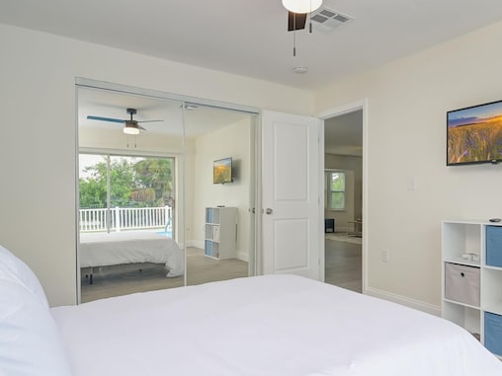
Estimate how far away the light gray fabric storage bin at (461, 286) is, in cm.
279.5
